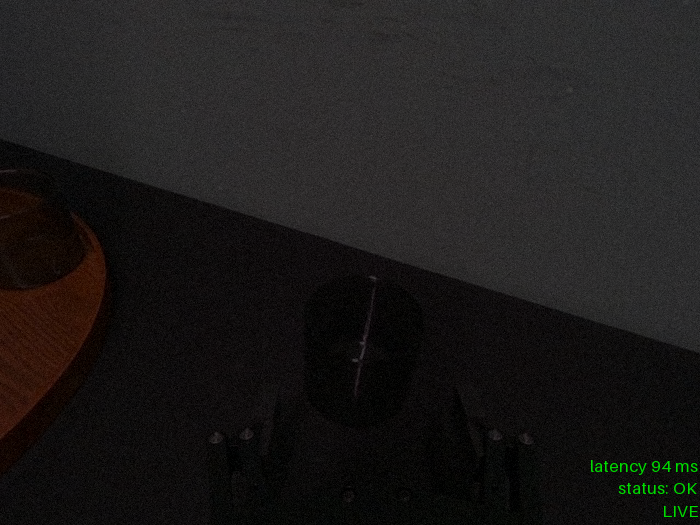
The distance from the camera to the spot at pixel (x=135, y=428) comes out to 23.7 cm.
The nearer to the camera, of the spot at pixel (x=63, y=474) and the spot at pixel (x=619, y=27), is the spot at pixel (x=63, y=474).
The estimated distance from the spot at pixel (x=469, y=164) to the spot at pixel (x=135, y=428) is 28.1 cm.
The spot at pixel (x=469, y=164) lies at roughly 32.5 cm from the camera.
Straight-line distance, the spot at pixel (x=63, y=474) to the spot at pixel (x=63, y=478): 0.2 cm.
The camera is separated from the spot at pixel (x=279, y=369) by 27.7 cm.
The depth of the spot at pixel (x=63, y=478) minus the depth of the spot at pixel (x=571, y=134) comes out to -7.7 cm.
